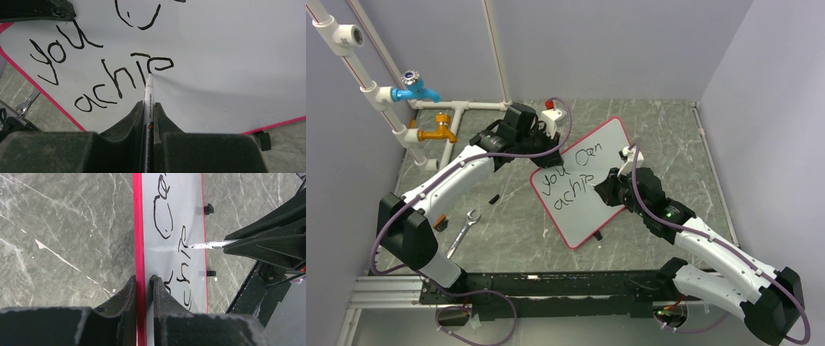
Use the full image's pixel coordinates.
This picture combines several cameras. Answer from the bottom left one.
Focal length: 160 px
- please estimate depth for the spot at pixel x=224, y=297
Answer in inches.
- 15.9 inches
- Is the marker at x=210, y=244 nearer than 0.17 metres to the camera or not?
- nope
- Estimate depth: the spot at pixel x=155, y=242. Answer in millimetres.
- 150 millimetres
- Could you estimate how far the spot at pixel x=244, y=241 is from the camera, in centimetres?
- 19.0 centimetres
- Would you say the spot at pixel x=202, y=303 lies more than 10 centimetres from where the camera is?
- yep
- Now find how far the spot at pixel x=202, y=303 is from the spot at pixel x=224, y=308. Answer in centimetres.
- 13.0 centimetres
